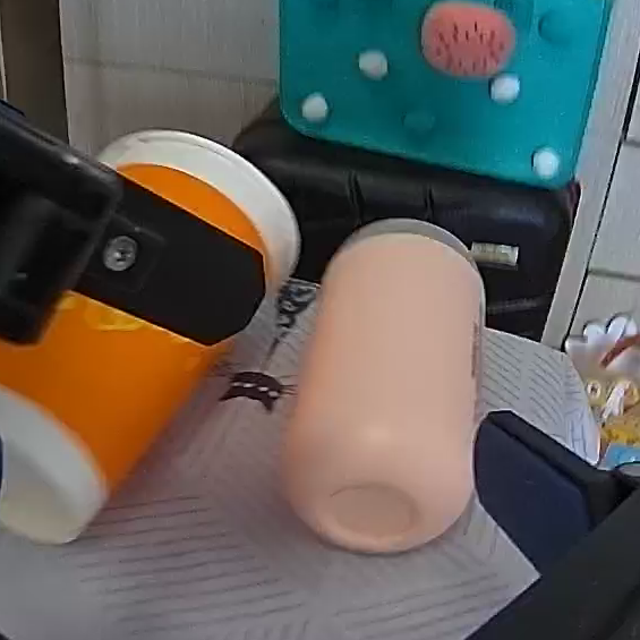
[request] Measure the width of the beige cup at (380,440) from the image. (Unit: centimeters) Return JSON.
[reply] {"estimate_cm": 5.5}
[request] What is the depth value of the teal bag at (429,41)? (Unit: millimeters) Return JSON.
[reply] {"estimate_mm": 691}
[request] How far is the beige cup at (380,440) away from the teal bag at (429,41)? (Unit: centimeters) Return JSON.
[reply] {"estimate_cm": 52.9}
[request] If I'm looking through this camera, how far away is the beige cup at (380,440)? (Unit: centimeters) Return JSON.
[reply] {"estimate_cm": 22.8}
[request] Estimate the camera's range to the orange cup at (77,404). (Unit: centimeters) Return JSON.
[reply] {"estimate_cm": 23.1}
